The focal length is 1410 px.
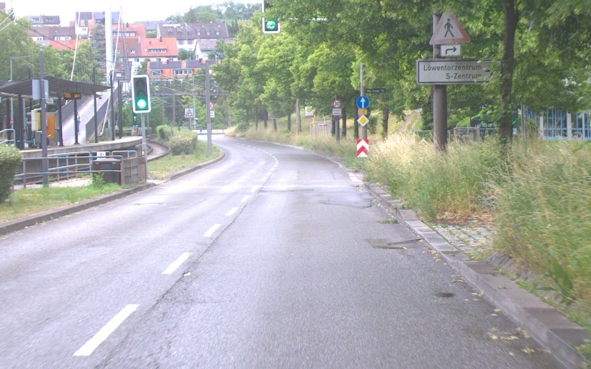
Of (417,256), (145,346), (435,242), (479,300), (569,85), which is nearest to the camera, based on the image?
(145,346)

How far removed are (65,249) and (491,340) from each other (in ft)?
32.1

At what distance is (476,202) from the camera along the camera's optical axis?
24221mm

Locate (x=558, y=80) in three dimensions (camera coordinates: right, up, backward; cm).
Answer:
(637, 250, -3410)

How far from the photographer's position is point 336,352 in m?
10.2

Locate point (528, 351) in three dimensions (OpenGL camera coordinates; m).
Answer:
(1.68, -1.20, -10.17)

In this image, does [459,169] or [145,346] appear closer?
[145,346]

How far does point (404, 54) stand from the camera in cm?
3693

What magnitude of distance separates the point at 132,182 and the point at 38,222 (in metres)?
15.7

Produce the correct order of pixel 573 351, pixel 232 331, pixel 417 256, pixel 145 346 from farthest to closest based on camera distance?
1. pixel 417 256
2. pixel 232 331
3. pixel 145 346
4. pixel 573 351

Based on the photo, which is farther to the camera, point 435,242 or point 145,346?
point 435,242

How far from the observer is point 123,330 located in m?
11.3

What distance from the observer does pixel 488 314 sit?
12.3 meters

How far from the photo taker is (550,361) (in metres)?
9.81

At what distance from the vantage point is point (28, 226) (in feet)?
77.6

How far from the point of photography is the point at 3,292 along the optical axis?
1421 centimetres

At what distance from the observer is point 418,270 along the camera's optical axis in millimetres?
16665

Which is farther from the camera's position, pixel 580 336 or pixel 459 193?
pixel 459 193

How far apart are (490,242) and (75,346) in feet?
32.8

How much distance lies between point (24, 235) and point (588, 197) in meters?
12.3

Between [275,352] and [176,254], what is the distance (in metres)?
8.56

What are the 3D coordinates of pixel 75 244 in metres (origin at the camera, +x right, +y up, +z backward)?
(-3.17, -0.85, -20.36)

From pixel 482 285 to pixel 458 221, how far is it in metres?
9.54
